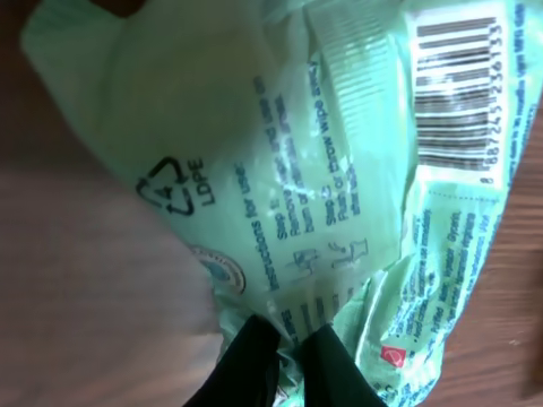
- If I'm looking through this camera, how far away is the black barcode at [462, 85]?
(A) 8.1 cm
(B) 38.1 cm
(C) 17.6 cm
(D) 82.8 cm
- A
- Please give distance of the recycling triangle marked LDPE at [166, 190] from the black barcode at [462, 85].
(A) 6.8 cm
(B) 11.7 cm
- A
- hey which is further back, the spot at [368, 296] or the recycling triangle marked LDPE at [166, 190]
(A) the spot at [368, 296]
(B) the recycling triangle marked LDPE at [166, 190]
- A
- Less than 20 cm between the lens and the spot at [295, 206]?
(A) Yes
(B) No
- A
